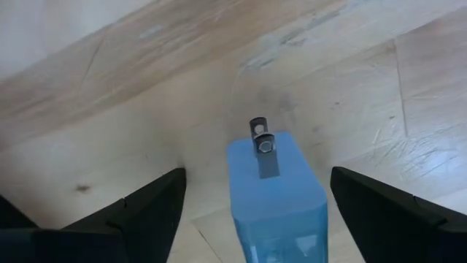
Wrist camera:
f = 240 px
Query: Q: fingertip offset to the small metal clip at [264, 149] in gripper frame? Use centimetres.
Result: right 0.1, up 2.0, back 1.5
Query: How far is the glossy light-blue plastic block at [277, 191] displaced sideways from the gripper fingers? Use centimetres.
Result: right 0.4
